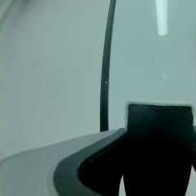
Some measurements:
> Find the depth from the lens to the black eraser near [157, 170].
9.0cm
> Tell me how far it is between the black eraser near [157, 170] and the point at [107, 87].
21.5cm
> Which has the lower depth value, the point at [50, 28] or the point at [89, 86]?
the point at [89, 86]
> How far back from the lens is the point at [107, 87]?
28.6cm
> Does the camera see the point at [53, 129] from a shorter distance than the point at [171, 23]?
no
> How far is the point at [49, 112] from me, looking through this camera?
36.2cm
